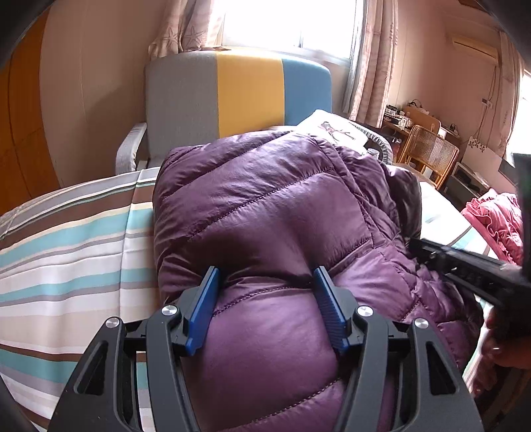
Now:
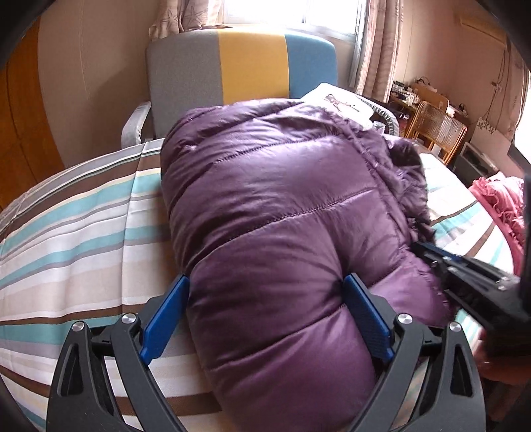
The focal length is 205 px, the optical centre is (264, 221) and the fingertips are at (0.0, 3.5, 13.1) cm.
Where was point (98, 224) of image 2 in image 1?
[92, 260]
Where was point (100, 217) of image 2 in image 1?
[94, 252]
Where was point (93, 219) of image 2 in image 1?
[87, 254]
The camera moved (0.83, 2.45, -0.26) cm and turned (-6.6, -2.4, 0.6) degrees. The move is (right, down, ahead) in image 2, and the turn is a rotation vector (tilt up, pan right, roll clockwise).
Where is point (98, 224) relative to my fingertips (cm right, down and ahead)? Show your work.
In image 1: (92, 260)
Lens distortion: too large to triangulate
Depth ≈ 20.2 cm
Right of the camera ≈ -21.8 cm
Down from the camera ≈ 0.5 cm
Offset = (right, down, depth) - fingertips = (-21.8, 0.5, 20.2) - (0.0, 3.5, 13.1) = (-21.8, -3.0, 7.1) cm
Would closing now pinch that exact spot? no
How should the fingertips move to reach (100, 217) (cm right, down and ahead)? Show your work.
In image 1: (94, 252)
Lens distortion: too large to triangulate
Depth ≈ 21.0 cm
Right of the camera ≈ -22.3 cm
Down from the camera ≈ -0.5 cm
Offset = (right, down, depth) - fingertips = (-22.3, -0.5, 21.0) - (0.0, 3.5, 13.1) = (-22.3, -4.0, 7.9) cm
Would closing now pinch that exact spot? no
